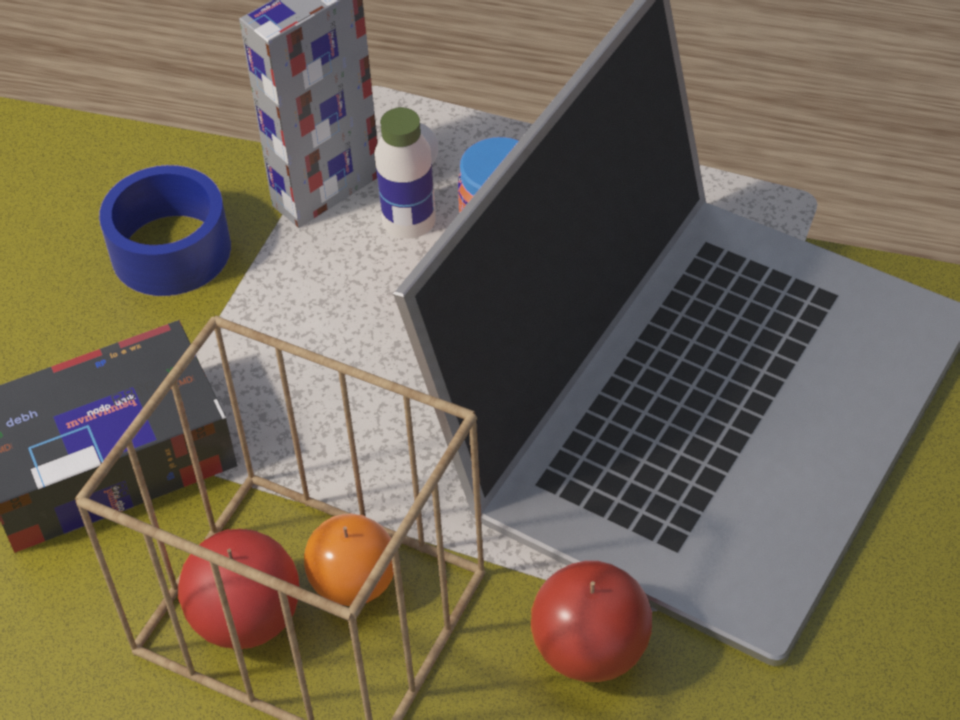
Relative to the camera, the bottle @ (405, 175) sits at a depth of 1.34 m.
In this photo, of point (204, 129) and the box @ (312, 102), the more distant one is point (204, 129).
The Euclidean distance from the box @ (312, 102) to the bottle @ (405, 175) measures 0.09 m.
